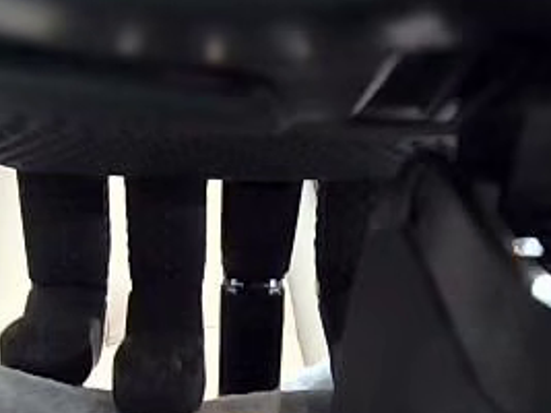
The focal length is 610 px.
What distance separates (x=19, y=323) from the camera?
117 millimetres

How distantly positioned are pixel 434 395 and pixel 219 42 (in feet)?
0.111

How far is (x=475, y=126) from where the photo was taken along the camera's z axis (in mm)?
58

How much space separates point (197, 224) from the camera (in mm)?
127

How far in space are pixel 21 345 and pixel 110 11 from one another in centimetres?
8.3

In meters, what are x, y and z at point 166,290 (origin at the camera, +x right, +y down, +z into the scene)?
(-0.022, 0.016, 0.119)

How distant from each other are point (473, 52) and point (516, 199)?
1.3 centimetres

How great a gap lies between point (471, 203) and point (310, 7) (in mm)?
20

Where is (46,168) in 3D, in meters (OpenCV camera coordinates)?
(-0.032, -0.005, 0.085)

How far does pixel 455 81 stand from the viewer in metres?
0.059

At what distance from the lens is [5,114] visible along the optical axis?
0.062 meters

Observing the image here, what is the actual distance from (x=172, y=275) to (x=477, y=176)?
0.259ft

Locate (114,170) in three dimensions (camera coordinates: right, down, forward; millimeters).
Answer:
(-23, -5, 87)

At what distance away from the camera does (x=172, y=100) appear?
0.059m

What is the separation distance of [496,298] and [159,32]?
33 millimetres

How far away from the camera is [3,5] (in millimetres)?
50

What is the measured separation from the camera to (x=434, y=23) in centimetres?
5.4

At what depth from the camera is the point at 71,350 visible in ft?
0.384
